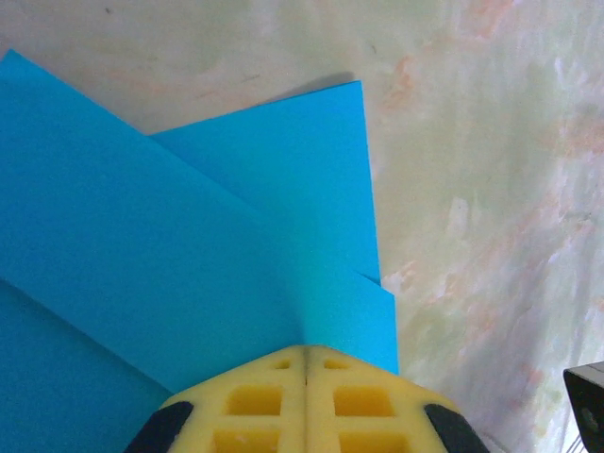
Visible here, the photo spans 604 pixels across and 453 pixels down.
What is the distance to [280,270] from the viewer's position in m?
0.080

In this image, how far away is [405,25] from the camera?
91 mm

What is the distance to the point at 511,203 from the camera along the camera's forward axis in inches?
6.23

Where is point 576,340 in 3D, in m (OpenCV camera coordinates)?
(0.231, 0.096, 0.309)

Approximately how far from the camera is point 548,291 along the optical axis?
0.224 m

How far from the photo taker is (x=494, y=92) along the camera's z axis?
0.127m

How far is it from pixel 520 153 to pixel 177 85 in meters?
0.144

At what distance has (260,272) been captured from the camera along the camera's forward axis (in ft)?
0.253

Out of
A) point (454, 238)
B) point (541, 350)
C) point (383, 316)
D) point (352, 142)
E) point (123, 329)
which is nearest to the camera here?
point (123, 329)

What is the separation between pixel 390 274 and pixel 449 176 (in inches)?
1.53

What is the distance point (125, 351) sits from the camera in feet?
0.207

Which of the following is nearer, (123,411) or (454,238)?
(123,411)

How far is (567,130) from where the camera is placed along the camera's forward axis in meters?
0.182

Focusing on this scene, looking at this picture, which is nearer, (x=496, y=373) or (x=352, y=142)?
(x=352, y=142)

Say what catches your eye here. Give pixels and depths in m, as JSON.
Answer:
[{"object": "layered paper", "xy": [190, 245], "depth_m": 0.066}]

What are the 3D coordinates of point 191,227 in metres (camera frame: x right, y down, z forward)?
(-0.020, 0.000, 0.065)
